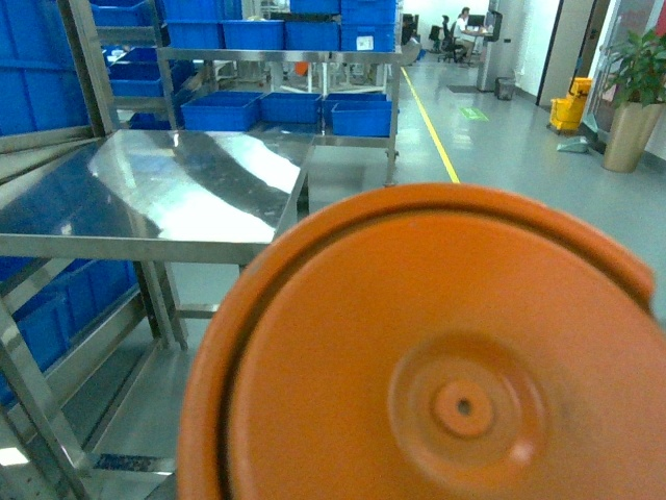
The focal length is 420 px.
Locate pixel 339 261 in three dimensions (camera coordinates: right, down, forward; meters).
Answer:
(0.000, 0.001, 0.112)

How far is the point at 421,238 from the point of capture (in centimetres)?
11.5

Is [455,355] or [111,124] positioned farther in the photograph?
[111,124]

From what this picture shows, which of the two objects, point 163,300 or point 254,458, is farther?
point 163,300

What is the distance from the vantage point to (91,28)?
1.00m

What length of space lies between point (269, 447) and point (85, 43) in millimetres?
1221

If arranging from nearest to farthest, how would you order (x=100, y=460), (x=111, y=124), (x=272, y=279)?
1. (x=272, y=279)
2. (x=100, y=460)
3. (x=111, y=124)

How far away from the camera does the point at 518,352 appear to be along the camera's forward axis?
10.4 centimetres

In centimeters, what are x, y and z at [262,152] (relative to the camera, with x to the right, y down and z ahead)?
(-18.6, -25.4, 99.2)

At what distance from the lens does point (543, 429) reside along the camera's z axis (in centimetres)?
9.5

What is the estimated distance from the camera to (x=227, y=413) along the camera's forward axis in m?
0.09

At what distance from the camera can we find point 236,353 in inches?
3.95

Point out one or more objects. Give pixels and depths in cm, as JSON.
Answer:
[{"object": "orange cap", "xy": [447, 365], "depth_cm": 10.5}]

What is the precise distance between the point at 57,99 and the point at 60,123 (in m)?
0.06

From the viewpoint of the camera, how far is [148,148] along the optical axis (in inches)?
39.55

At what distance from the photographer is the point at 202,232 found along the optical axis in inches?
24.72

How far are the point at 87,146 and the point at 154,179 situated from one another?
0.33 metres

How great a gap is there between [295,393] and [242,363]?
14mm
